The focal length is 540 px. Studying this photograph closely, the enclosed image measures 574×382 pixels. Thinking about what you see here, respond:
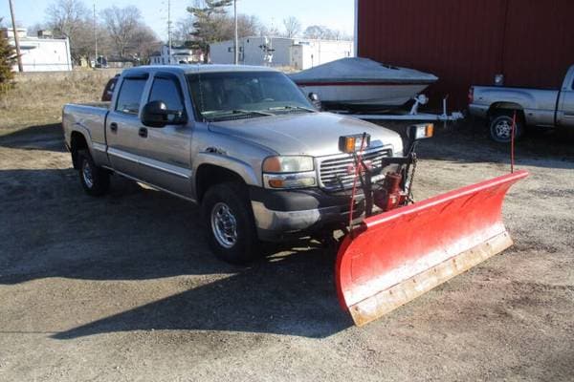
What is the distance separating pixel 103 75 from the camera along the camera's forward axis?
2803 cm

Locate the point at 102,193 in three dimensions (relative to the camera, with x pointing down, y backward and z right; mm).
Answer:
(37, -8352, -2827)

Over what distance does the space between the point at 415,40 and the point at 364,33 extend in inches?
78.9

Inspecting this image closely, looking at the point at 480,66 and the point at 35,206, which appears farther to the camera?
the point at 480,66

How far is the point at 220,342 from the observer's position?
158 inches

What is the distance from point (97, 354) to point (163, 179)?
2.70 m

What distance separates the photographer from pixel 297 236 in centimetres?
484

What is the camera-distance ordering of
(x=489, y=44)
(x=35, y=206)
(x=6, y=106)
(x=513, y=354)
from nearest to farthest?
1. (x=513, y=354)
2. (x=35, y=206)
3. (x=489, y=44)
4. (x=6, y=106)

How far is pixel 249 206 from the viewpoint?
16.4ft

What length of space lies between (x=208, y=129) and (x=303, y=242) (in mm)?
1681

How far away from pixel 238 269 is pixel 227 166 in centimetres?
103

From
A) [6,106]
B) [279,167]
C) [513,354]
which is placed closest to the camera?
[513,354]

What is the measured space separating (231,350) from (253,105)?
2908 millimetres

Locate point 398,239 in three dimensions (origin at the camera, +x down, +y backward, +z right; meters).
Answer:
(0.41, -4.61, 0.95)

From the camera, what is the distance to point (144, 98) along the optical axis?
6.46 metres

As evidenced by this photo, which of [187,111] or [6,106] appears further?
[6,106]

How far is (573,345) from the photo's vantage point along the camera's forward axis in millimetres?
3912

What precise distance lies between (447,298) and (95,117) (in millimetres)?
5355

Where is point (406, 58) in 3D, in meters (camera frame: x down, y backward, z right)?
(-4.19, -17.22, 3.77)

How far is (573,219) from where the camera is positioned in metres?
6.87

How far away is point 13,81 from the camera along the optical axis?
21.9 m

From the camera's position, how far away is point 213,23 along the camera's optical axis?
7394cm
